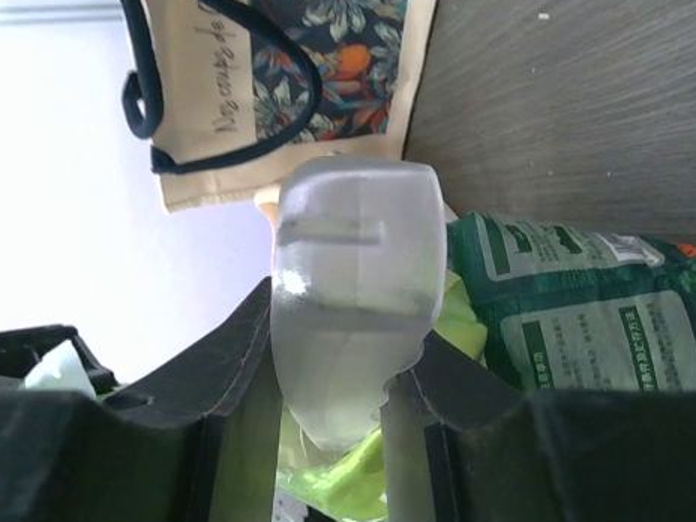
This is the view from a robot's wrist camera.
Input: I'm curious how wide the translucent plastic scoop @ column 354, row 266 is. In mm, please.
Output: 27 millimeters.
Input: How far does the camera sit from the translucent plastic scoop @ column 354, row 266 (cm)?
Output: 8.8 centimeters.
